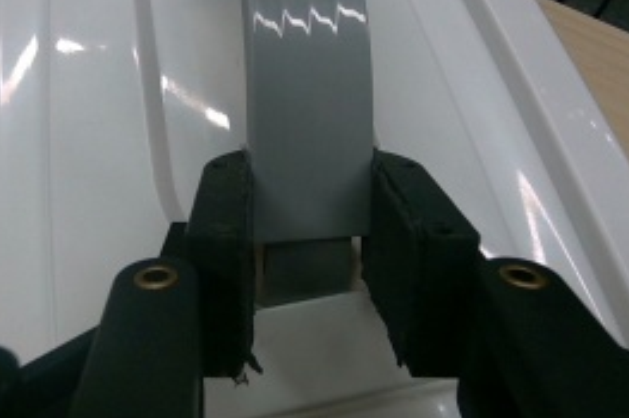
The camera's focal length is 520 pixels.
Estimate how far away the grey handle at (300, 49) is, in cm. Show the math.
Actual size ≈ 2.5 cm
Edges: (246, 60), (366, 36)
Size in the image = √((366 − 246)² + (60 − 36)²) = 122 px
Depth = focal length × actual size ÷ size in the image = 520 × 2.5 ÷ 122 = 10.7 cm
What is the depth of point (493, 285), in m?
0.070
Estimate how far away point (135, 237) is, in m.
0.170
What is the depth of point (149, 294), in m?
0.067
